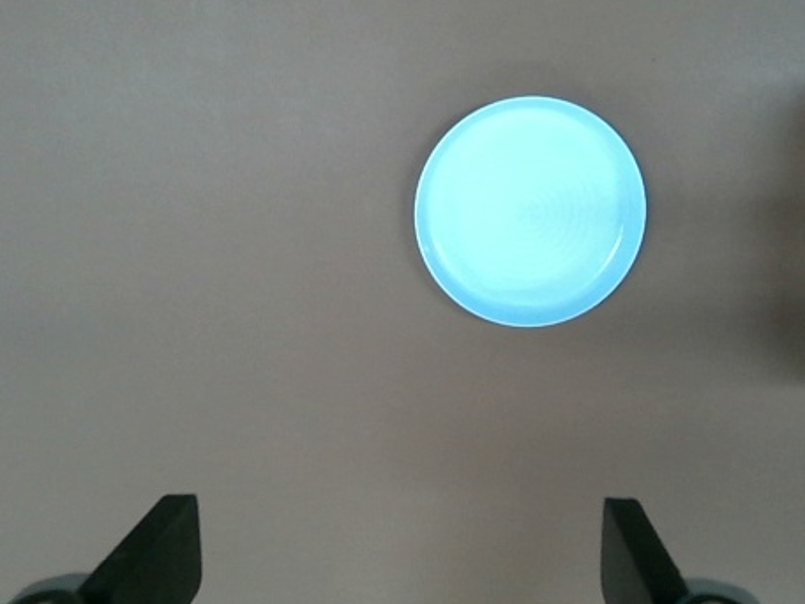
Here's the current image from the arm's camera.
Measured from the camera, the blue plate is 0.564 meters away.
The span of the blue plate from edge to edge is 0.186 meters.
